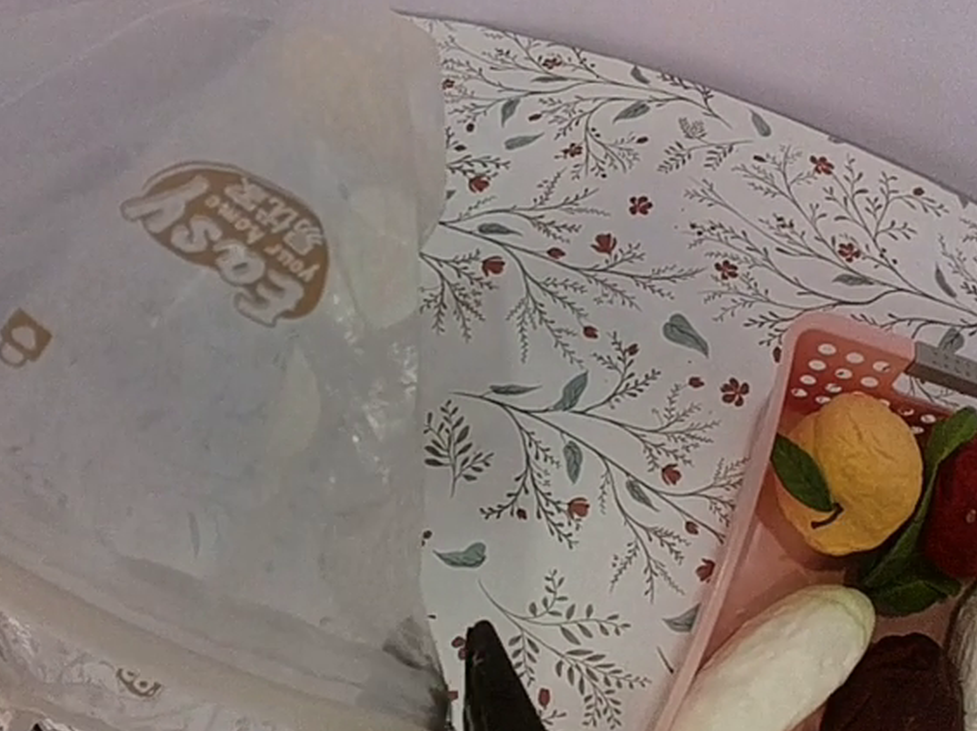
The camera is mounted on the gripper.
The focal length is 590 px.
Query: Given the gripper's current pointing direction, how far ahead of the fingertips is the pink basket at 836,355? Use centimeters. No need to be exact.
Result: That'd be 14cm.
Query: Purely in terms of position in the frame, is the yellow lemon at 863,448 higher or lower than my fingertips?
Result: The yellow lemon at 863,448 is higher in the frame.
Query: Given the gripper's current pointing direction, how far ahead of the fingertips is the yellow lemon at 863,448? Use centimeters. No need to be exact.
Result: That'd be 10cm.
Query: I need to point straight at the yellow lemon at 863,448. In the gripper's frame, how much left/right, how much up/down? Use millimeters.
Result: Move 181mm right and 39mm down.
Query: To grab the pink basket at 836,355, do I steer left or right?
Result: Looks like right.
